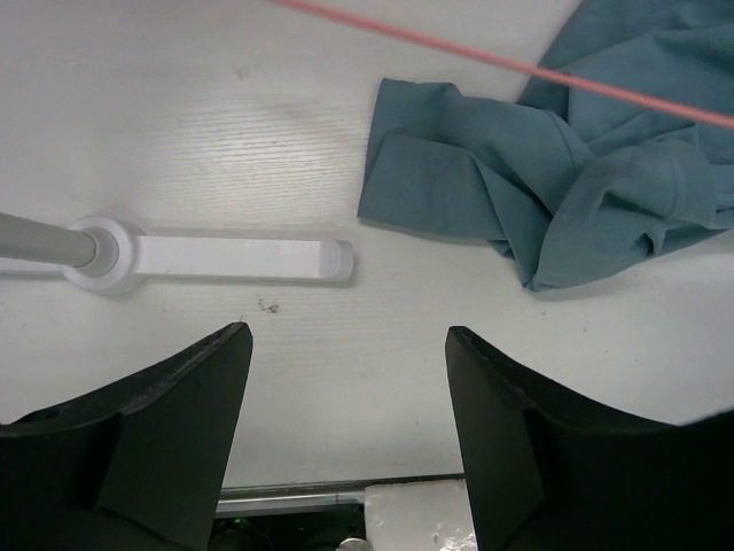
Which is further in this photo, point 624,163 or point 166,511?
point 624,163

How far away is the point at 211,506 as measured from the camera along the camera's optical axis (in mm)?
114

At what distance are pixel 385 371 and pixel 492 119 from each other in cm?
19.7

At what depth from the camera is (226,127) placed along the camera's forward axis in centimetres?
35.1

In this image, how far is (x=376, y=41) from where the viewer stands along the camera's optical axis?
35.2 centimetres

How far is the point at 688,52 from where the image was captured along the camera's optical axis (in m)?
0.311

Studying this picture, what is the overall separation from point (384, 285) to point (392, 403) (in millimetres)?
92

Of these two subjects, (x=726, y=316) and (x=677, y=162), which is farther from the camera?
(x=726, y=316)

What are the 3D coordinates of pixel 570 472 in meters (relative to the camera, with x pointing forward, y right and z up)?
(0.060, 0.028, -0.026)

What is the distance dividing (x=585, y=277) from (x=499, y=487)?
243mm

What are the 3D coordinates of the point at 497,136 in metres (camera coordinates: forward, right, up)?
(0.292, 0.088, 0.096)

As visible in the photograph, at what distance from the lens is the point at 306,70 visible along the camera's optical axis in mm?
352

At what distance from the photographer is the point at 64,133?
0.351 m

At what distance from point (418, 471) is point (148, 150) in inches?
12.96

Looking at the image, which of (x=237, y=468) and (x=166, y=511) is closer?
(x=166, y=511)

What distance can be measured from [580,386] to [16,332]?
1.467ft

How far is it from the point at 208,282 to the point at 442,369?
19.5 centimetres

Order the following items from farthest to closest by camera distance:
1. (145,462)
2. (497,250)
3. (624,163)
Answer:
(497,250) → (624,163) → (145,462)

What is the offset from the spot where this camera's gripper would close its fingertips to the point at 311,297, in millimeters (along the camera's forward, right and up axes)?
(201, -34, 5)

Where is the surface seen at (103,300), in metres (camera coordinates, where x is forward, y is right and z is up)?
(0.350, -0.203, -0.014)

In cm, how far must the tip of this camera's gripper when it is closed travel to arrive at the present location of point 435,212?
20.2

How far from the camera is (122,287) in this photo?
33.3 centimetres

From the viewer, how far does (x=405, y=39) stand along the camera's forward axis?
1.154 feet

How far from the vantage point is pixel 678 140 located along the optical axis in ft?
0.885

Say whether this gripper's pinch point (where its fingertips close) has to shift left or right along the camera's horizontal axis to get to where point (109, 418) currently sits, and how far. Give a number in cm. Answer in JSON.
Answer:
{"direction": "left", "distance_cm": 3.5}

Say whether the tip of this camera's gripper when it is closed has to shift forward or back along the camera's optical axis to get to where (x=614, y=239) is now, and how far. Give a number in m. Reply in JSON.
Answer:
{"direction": "forward", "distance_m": 0.113}

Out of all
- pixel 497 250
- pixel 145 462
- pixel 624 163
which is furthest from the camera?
pixel 497 250
